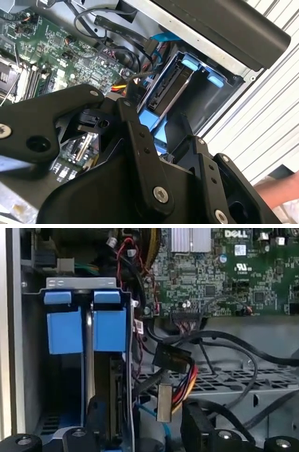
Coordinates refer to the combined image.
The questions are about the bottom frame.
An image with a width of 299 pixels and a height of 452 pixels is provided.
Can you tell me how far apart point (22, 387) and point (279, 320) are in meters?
0.313

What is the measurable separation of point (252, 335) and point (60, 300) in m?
0.266

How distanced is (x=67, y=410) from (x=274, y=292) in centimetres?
26.4

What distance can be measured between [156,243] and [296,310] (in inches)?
7.88

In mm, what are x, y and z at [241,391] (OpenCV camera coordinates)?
(80, 45, 291)

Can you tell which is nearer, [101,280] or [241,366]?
[101,280]

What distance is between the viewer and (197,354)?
0.372 metres

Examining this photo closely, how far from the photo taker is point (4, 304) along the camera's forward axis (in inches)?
12.95

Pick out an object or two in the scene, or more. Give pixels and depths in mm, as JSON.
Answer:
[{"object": "perforated cage", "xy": [239, 385], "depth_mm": 310}, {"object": "disk", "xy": [119, 388], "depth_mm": 213}, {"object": "black plug", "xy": [173, 357], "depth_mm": 209}]

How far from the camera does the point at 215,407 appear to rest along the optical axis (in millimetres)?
261

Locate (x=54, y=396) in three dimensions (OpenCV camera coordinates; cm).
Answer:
(-9.7, 5.8, 32.1)

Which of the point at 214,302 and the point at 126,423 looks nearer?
the point at 126,423

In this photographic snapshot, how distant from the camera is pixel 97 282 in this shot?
0.198 metres

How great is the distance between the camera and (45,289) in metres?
0.193

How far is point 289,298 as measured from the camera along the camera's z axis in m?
0.381

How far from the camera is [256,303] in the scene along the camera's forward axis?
0.372m

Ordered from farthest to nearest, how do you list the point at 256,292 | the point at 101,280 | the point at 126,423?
the point at 256,292 > the point at 126,423 > the point at 101,280

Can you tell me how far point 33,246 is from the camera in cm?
20.1
